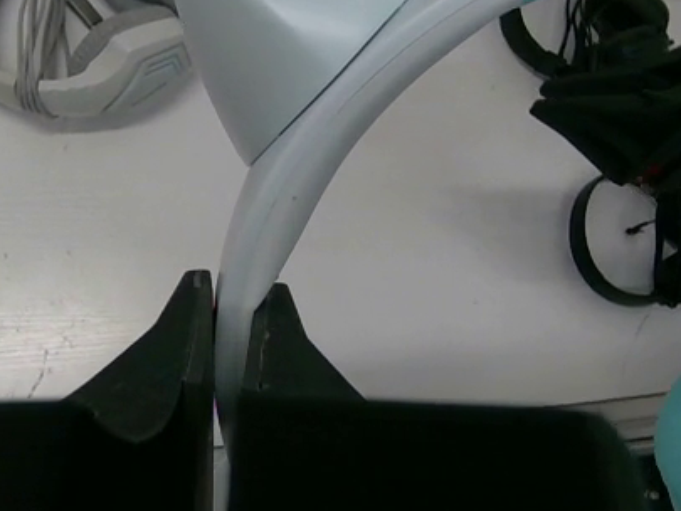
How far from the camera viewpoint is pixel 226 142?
62.0 centimetres

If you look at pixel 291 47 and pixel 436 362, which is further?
pixel 436 362

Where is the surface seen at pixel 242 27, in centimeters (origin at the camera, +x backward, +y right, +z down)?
(-11.4, -1.7, -4.0)

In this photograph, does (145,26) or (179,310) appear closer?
(179,310)

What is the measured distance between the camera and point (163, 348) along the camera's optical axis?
0.308 ft

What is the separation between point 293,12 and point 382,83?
0.02m

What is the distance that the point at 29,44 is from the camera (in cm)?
49.9

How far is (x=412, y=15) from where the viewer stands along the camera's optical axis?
0.355 ft

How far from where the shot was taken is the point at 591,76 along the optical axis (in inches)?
18.39

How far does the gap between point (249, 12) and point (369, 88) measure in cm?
2.5

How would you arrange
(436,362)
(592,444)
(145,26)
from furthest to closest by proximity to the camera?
(436,362) → (145,26) → (592,444)

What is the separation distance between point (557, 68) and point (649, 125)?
330 millimetres

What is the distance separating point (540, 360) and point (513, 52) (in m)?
0.34

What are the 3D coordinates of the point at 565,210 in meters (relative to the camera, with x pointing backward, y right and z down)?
(-0.734, 0.239, -0.049)

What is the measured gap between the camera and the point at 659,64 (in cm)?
44.2

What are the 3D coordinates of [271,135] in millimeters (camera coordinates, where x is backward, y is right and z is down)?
(-118, -13, -22)

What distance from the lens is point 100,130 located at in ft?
1.91

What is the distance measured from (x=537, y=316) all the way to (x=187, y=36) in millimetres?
617

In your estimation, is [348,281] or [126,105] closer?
[126,105]

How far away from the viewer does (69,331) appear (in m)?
0.54

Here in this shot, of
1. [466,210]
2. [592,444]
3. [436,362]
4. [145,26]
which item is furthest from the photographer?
[466,210]

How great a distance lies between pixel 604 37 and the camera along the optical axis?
756 millimetres

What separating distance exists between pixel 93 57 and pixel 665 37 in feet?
2.00
